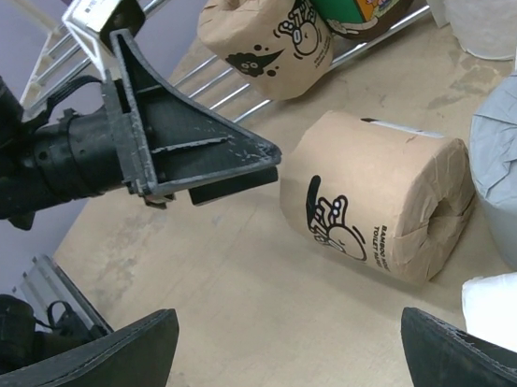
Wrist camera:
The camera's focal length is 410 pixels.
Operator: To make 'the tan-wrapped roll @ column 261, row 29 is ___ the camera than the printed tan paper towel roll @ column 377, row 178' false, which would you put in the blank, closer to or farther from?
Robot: closer to
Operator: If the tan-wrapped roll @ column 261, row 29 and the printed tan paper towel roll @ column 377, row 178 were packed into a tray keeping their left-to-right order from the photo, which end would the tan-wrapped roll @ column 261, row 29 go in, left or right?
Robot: left
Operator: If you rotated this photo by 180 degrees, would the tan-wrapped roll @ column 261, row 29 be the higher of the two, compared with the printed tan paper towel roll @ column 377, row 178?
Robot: no
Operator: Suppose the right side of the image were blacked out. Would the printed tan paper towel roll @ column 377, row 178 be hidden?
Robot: yes
